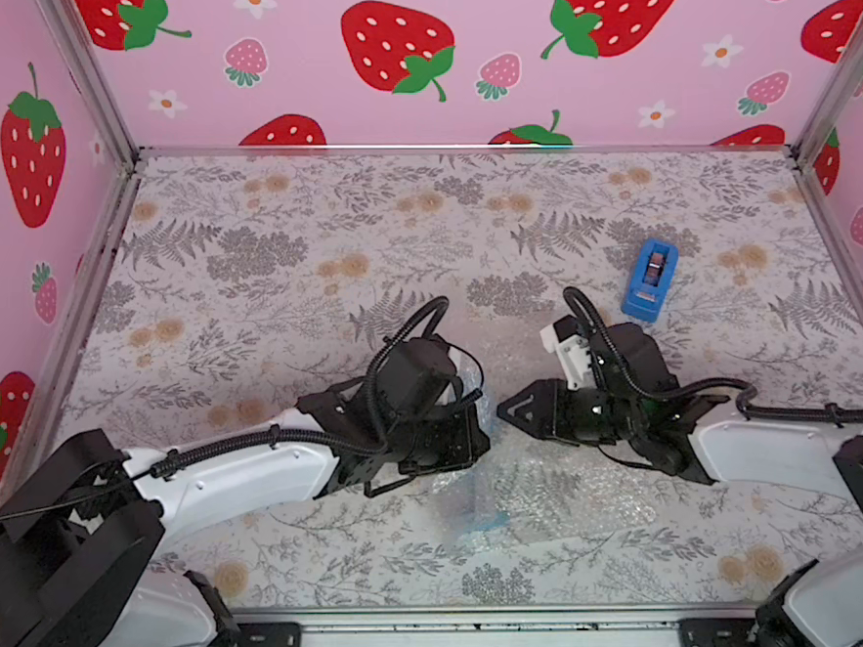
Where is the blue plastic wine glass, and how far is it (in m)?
(468, 505), 0.794 m
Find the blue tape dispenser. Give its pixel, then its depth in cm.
(653, 271), 102.6 cm
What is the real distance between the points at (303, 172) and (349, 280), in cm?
24.3
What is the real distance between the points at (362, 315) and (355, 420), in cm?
38.4
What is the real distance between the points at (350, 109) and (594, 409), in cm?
66.0
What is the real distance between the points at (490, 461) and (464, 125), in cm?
58.0
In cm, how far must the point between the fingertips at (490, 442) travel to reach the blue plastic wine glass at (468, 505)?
7.6
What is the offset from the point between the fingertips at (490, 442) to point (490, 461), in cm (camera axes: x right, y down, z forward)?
0.5, 4.1, 5.4
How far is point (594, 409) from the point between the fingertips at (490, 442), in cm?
13.3
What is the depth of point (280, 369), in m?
0.982
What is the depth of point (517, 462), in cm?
89.1
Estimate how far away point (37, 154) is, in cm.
101.9
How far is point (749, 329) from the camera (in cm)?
102.0
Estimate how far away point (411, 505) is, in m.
0.861
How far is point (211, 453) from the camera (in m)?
0.519
